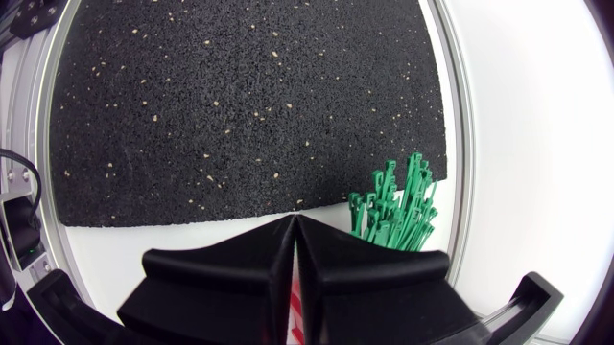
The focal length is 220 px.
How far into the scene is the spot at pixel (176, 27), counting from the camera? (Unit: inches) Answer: 6.5 inches
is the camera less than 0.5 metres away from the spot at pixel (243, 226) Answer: yes
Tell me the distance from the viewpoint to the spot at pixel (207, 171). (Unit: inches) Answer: 7.4 inches
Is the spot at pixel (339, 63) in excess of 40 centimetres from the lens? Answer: no
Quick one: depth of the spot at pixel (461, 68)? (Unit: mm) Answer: 351 millimetres
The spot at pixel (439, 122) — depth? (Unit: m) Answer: 0.334 metres
